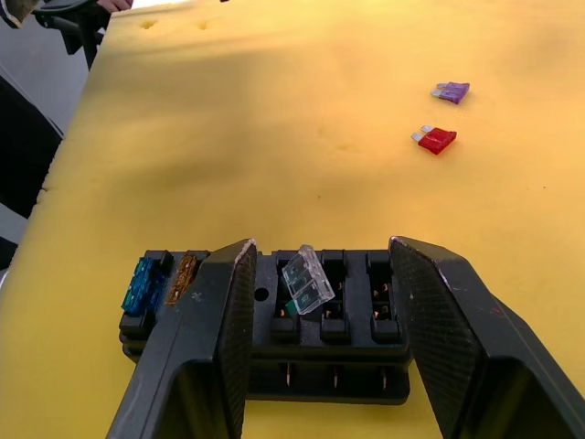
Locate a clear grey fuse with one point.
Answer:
[308, 276]

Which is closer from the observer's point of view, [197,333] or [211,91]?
[197,333]

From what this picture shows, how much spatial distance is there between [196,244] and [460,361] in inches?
5.01

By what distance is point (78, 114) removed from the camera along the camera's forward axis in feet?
0.804

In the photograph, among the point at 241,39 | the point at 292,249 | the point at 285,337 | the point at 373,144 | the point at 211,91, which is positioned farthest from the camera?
the point at 241,39

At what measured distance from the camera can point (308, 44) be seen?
277 millimetres

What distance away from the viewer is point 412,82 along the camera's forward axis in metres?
0.234

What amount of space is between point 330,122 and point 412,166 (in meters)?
0.058

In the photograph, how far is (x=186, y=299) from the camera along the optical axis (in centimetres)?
6.9

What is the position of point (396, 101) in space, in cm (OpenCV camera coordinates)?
(6.4, -7.1, 22.3)

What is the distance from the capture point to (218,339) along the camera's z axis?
6.1cm

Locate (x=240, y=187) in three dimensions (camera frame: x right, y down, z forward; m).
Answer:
(-0.027, -0.015, 0.188)

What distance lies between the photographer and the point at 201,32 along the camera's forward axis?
307 millimetres

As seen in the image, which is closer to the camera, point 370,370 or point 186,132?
point 370,370

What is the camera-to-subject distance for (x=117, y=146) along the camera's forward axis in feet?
0.716

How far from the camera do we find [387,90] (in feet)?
0.758

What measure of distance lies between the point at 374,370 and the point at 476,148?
13.4 cm

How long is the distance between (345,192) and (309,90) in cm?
9.4
